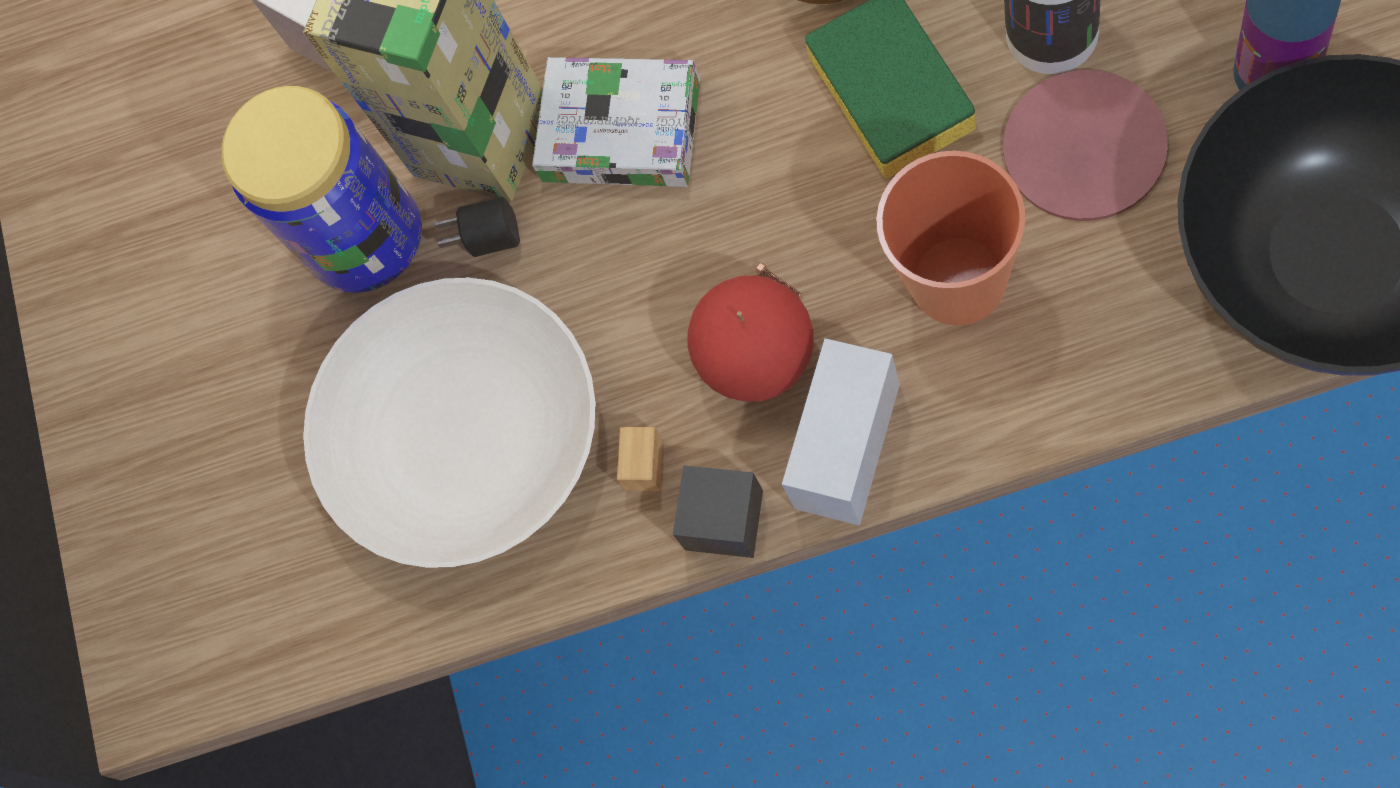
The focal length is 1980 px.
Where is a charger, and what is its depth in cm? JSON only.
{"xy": [483, 227], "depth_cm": 117.6}
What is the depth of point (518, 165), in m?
1.207
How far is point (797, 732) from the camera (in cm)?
196.4
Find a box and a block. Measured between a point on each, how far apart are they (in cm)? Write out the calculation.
Box: at (617, 121), depth ≈ 118.7 cm
Block: at (718, 511), depth ≈ 109.2 cm
Difference across the image ≈ 23.6 cm
Depth difference = 118.7 − 109.2 = 9.5 cm
Total distance = √(difference across the image² + depth difference²) = √(23.6² + 9.5²) = 25.4 cm
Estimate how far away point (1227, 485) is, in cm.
196.5
